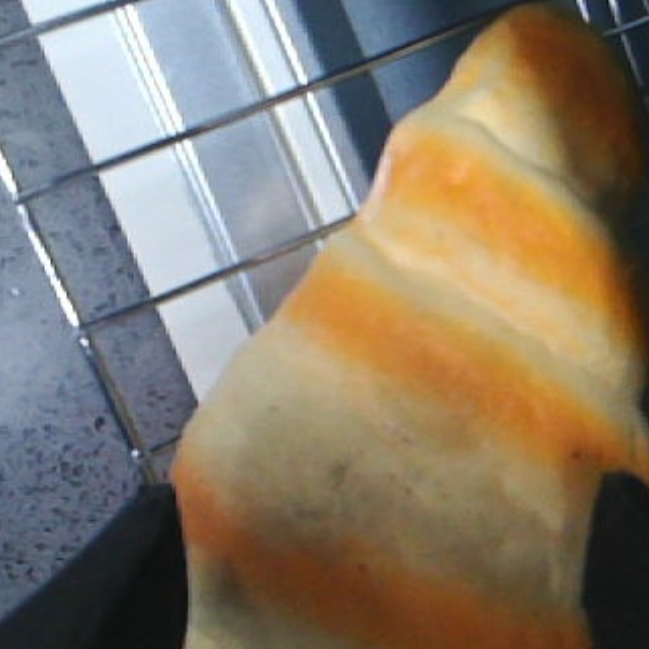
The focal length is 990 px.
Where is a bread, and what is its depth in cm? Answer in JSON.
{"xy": [393, 457], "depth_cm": 12.5}
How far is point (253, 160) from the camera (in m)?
0.202
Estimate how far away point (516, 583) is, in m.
0.123
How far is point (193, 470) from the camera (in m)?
0.127
